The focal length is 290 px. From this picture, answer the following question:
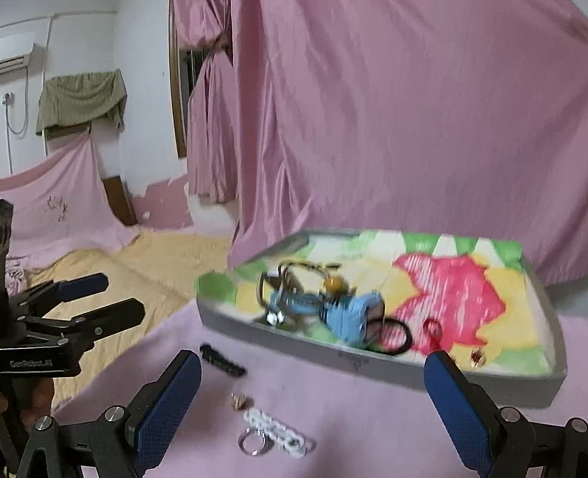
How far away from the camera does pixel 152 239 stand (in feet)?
6.289

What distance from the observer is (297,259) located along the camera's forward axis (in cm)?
43.1

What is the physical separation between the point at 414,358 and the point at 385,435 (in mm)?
78

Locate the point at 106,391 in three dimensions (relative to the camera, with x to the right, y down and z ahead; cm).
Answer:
(-18.1, 13.5, 19.8)

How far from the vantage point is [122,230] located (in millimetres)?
2085

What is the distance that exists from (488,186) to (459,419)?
0.966 meters

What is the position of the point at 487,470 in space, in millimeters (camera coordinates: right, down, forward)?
(50, 58, 43)

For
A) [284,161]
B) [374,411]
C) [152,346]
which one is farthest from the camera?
[284,161]

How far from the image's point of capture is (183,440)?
0.156m

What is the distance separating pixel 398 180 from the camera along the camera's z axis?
0.936 meters

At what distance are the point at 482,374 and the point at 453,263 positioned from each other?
221 millimetres

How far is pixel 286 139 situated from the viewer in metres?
1.039

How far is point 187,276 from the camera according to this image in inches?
48.71

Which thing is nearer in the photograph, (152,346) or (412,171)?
(152,346)

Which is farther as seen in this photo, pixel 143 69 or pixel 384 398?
pixel 143 69

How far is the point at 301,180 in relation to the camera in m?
1.034

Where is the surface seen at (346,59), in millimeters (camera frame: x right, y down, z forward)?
(179, -675, 904)

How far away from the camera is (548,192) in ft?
2.181

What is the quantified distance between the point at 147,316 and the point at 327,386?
2.673 ft

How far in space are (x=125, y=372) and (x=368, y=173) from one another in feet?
3.054

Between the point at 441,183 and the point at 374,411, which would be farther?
the point at 441,183

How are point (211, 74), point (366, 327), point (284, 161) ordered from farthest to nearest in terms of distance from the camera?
point (211, 74) → point (284, 161) → point (366, 327)

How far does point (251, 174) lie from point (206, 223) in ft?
2.618
